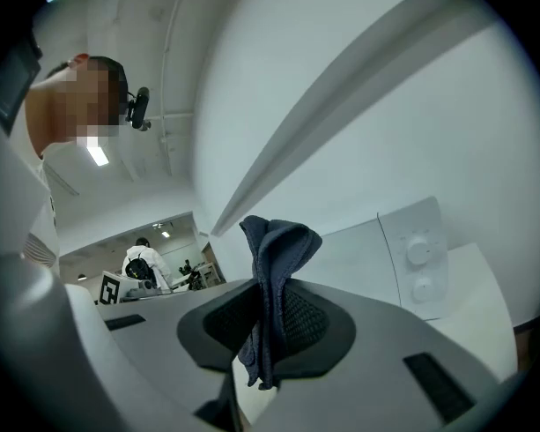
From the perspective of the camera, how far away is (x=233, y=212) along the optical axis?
1.701 m

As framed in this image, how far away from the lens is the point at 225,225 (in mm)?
2170

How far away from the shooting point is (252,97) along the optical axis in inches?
24.56

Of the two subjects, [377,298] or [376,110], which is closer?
[377,298]

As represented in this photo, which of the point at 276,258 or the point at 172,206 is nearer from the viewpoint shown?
the point at 276,258

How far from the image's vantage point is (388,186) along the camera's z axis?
0.428 metres

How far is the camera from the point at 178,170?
265.8 cm

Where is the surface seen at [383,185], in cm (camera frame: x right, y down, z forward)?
(46.9, -12.3, 44.2)

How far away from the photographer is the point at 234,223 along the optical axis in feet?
5.955

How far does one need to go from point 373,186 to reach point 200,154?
2049 millimetres

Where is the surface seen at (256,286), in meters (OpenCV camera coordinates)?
(-0.010, 0.051, 0.090)

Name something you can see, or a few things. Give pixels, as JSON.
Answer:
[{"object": "cloth", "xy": [276, 246]}]

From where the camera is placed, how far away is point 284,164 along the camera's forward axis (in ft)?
2.740

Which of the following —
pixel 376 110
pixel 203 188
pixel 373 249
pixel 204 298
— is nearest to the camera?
pixel 204 298

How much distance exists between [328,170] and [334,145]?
0.125m

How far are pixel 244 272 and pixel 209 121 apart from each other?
7.233 feet

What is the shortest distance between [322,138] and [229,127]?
742 mm

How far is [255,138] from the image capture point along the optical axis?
0.726 metres
